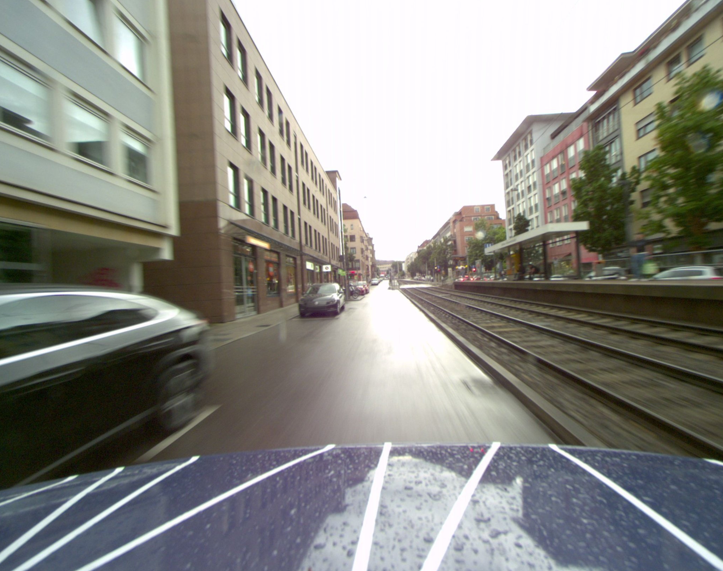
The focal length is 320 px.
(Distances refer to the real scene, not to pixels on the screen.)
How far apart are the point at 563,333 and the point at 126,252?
12.4 m

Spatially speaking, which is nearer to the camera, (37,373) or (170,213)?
(37,373)

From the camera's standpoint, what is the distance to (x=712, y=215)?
1441 centimetres

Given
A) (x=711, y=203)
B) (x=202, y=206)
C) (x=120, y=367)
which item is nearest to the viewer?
(x=120, y=367)

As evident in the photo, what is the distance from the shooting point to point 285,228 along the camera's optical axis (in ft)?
73.0

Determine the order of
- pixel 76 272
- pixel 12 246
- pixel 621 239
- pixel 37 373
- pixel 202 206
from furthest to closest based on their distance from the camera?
1. pixel 621 239
2. pixel 202 206
3. pixel 76 272
4. pixel 12 246
5. pixel 37 373

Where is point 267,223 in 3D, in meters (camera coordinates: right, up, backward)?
(-5.18, 3.50, -18.70)

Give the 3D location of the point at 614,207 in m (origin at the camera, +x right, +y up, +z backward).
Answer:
(20.53, 6.32, -24.16)

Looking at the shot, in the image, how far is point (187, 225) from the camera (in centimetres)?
1318

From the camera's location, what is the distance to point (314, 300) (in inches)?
576

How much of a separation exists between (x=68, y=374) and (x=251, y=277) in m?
14.5

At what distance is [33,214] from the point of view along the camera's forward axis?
21.3ft

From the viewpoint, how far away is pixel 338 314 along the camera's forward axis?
1491 centimetres

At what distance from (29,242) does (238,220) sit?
867 cm

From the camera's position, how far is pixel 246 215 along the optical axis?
15700 mm

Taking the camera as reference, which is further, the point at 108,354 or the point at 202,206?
the point at 202,206

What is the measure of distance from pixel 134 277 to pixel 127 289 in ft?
1.26

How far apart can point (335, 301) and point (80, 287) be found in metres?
8.41

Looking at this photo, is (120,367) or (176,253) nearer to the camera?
(120,367)

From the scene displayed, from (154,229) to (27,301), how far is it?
3419mm

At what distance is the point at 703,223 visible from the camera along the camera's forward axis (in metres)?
15.6

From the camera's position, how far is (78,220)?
7.26m

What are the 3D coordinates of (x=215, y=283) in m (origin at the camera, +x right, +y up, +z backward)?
(-5.59, 0.09, -13.06)
